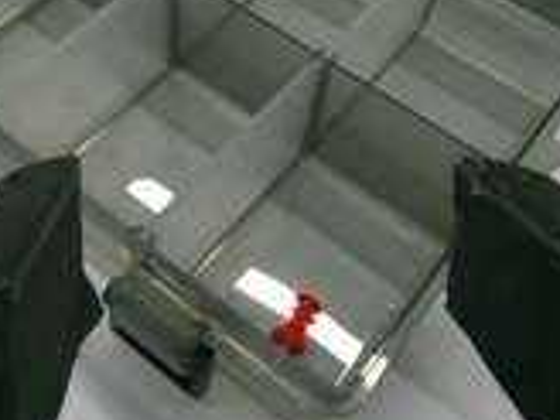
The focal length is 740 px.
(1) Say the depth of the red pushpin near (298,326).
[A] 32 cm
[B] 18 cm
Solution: B
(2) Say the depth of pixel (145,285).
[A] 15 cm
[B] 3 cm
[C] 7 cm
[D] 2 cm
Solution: A
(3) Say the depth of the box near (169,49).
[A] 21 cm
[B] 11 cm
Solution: A
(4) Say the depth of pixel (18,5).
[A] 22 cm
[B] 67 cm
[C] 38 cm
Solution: A
